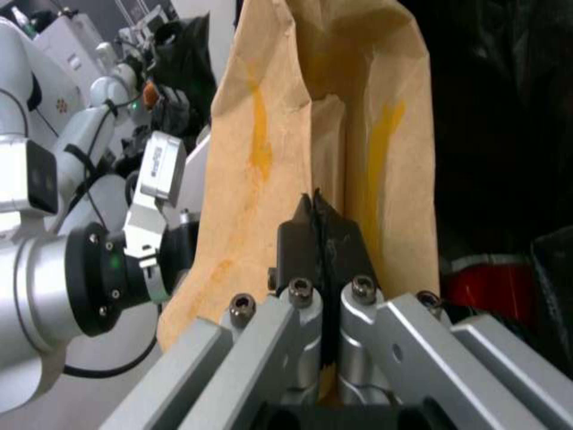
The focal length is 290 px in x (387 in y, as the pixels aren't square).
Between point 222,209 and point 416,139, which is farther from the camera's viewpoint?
point 222,209

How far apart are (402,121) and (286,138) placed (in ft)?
0.188

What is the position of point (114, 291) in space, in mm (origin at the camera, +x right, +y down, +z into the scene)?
(-127, 42, 214)

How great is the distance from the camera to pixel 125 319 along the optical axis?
0.604 m

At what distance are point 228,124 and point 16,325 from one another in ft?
0.586

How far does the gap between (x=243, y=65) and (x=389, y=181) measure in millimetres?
90

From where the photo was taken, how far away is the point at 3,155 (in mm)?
215

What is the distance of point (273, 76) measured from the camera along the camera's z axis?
0.151 m

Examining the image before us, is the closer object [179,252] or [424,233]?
[424,233]

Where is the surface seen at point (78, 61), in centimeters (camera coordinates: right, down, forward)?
(-188.0, -104.3, 260.7)

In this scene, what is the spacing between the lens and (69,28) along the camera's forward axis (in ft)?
8.384

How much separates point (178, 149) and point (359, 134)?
0.513 feet

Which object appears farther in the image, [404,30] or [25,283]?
[25,283]

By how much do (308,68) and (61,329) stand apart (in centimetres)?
21.7

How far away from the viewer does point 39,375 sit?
0.689 feet

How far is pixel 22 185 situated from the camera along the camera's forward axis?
0.704 ft

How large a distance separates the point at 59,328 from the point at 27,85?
0.856m

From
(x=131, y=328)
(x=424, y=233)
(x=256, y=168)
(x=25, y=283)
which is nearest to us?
(x=424, y=233)

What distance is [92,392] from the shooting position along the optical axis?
22.90 inches

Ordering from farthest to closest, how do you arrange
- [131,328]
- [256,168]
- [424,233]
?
[131,328], [256,168], [424,233]

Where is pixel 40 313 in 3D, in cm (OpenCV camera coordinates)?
(-17.0, 5.0, 20.0)

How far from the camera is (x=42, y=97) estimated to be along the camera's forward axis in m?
0.849

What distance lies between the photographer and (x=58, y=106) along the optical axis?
0.887m
